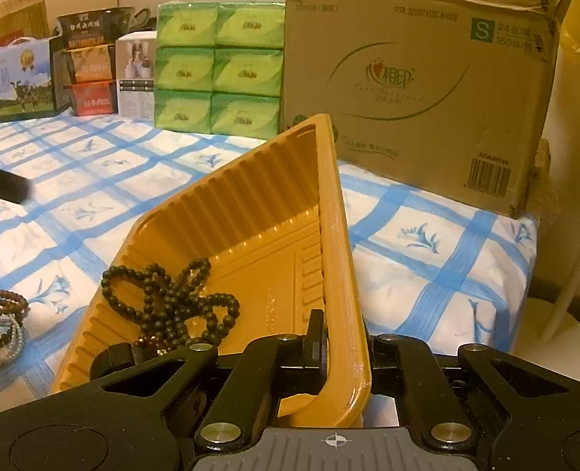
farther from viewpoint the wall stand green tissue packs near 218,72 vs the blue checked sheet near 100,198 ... the wall stand green tissue packs
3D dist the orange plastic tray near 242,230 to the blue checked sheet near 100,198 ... 26 cm
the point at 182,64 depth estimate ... 67 cm
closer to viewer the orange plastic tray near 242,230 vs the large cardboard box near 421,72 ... the orange plastic tray
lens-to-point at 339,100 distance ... 56 cm
